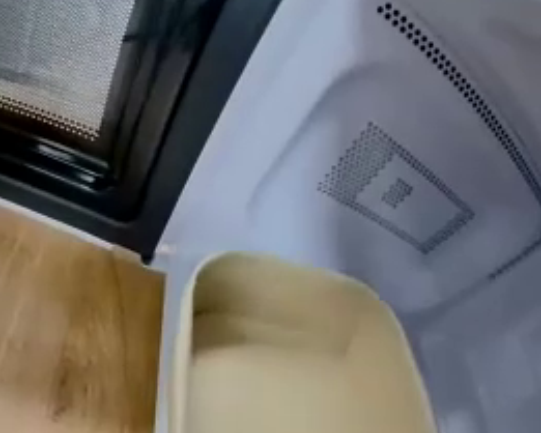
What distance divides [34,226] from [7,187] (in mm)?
47

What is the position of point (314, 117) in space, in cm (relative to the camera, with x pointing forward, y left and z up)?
(15.0, -2.0, 4.5)

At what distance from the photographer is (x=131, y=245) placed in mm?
197

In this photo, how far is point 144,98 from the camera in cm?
15.5

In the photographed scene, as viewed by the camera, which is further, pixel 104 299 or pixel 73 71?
pixel 104 299

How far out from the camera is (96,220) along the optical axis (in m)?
0.18

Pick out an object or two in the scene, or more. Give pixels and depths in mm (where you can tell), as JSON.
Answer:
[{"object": "dark mesh door window", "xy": [36, 11]}, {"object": "shallow cream container", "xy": [316, 405], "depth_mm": 130}]

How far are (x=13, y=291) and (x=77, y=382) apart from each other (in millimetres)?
77

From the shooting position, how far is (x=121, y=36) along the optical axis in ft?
0.47

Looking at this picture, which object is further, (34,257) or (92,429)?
(34,257)

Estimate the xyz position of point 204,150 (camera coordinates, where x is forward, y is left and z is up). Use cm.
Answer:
(16.3, 3.2, 3.4)

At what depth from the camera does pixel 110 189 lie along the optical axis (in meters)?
0.18

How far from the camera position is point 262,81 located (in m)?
0.14

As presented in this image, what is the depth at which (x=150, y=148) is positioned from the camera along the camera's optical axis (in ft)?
0.54

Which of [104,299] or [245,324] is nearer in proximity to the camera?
[245,324]

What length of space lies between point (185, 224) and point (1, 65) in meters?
0.14

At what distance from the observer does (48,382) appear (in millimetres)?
127

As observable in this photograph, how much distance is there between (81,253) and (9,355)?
0.09 meters
